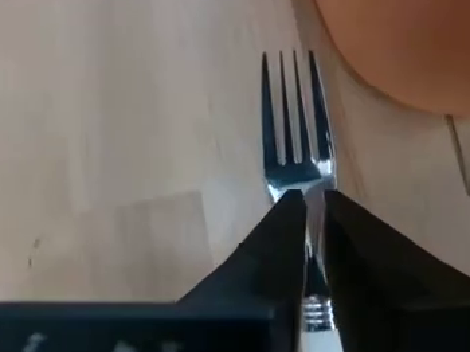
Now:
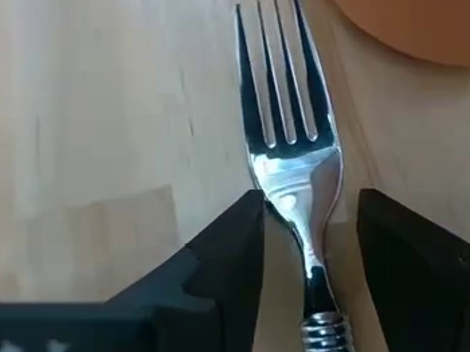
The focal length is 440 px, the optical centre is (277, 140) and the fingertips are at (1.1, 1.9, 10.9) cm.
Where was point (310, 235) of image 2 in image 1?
[309, 233]
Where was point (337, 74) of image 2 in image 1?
[338, 110]
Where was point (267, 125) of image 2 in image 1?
[281, 148]
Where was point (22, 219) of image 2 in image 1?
[76, 212]
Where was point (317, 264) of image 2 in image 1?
[312, 255]
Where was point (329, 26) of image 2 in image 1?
[331, 62]
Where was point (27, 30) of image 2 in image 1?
[74, 49]
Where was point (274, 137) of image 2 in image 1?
[285, 158]
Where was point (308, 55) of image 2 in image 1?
[317, 96]
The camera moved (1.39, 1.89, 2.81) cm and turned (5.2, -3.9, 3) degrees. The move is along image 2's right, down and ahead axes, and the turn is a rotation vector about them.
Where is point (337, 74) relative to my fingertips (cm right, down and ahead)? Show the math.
Match in image 1: (338, 110)
Lens distortion: small
Corrected for the turn = (338, 110) rotated by (-5.2, 3.9, -3) degrees = (368, 146)
Disparity in y = 146 - 74 = 72 px
Pixels from centre = 146 - 140 = 6 px
Depth = (focal length × move down - pixels from centre × move ahead) / disparity = (440 × 1.89 - 6 × 2.81) / 72 = (831.6 - 16.86) / 72 = 814.74 / 72 = 11.3 cm
Right of the camera = (x - centre x) × depth / focal length = (337 - 277) × 11.3 / 440 = 1.5 cm
Down from the camera = (y - centre y) × depth / focal length = (74 - 140) × 11.3 / 440 = -1.7 cm
Offset = (right, down, depth) - fingertips = (1.5, -1.7, 11.3) - (1.1, 1.9, 10.9) = (0.4, -3.6, 0.4) cm
If I closed now, would that point be between the fingertips? no
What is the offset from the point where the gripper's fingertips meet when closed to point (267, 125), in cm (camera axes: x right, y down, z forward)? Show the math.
Match in image 1: (281, 148)
Lens distortion: small
Corrected for the turn = (281, 148) rotated by (-5.2, 3.9, -3) degrees = (313, 187)
Disparity in y = 187 - 125 = 62 px
Pixels from centre = 187 - 140 = 47 px
Depth = (focal length × move down - pixels from centre × move ahead) / disparity = (440 × 1.89 - 47 × 2.81) / 62 = (831.6 - 132.07) / 62 = 699.53 / 62 = 11.3 cm
Right of the camera = (x - centre x) × depth / focal length = (267 - 277) × 11.3 / 440 = -0.3 cm
Down from the camera = (y - centre y) × depth / focal length = (125 - 140) × 11.3 / 440 = -0.4 cm
Offset = (right, down, depth) - fingertips = (-0.3, -0.4, 11.3) - (1.1, 1.9, 10.9) = (-1.4, -2.3, 0.4) cm
If I closed now, would that point be between the fingertips? no
